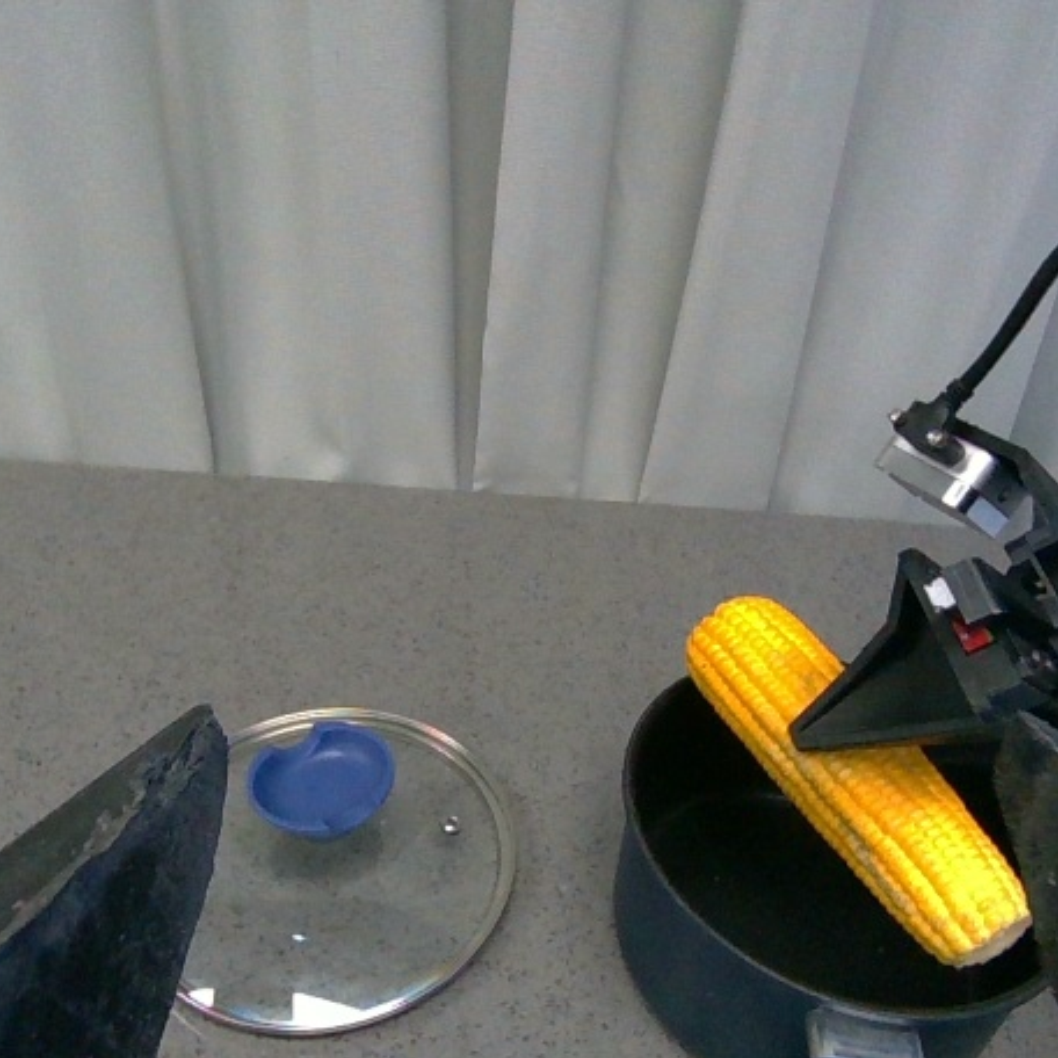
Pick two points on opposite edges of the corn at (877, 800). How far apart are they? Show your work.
True size ≈ 14.7 cm
Edges: (716, 613), (1005, 948)
Apparent size = sqrt((1005 - 716)^2 + (948 - 613)^2) = 442 px
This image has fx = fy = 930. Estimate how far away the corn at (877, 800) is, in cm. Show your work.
Distance from the camera = focal length * true size / apparent size = 930 * 14.7 / 442 = 30.9 cm
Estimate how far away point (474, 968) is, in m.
0.382
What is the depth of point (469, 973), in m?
0.380
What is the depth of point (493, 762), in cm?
47.9
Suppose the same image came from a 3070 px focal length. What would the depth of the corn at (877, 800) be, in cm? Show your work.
Distance from the camera = focal length * true size / apparent size = 3070 * 14.7 / 442 = 102.1 cm
